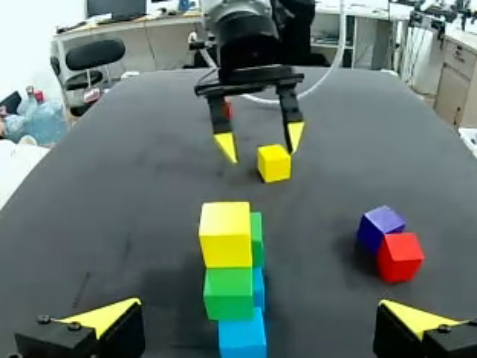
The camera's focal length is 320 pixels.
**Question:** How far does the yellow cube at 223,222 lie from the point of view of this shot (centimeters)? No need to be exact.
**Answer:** It's about 19 centimeters away.

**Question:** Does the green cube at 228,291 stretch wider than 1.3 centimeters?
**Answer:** yes

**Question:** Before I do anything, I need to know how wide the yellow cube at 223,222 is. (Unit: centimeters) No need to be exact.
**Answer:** Around 3 centimeters across.

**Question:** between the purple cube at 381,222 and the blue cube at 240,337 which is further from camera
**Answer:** I think the purple cube.

